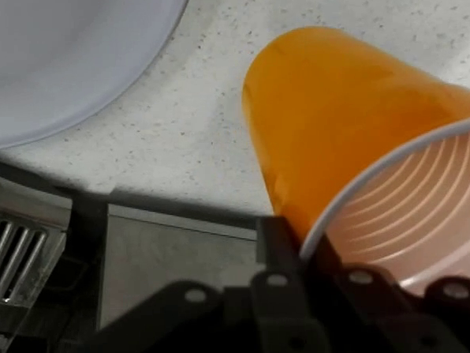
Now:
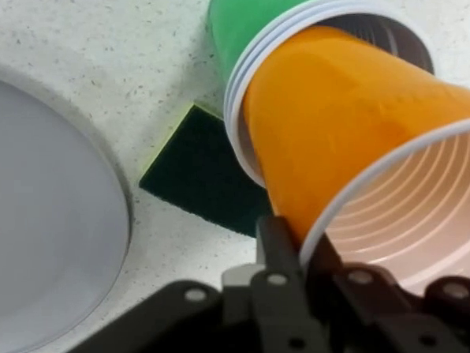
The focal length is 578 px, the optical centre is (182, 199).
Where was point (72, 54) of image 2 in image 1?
out of view
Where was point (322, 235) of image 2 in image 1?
on the gripper
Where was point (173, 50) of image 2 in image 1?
out of view
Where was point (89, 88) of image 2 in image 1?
out of view
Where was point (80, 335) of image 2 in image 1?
[184, 83]
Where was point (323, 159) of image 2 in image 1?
moved
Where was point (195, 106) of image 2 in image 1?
out of view
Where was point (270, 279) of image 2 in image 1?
on the gripper
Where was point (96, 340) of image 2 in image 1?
on the gripper
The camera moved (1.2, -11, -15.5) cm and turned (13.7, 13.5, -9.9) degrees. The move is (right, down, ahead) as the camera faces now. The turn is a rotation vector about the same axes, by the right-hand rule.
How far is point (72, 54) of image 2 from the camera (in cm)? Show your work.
Match in image 1: out of view, so can't triangulate
Depth ~ 35.1 cm
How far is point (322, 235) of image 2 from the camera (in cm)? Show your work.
Match in image 1: it moves with the camera, so can't triangulate
Depth ~ 14.8 cm
